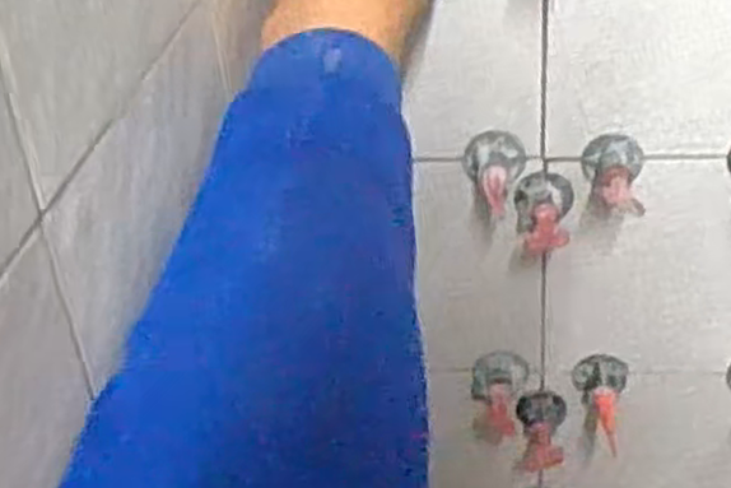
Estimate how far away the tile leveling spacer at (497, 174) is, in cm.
50.7
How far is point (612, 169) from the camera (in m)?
0.485
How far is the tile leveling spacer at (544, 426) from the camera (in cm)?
59.9
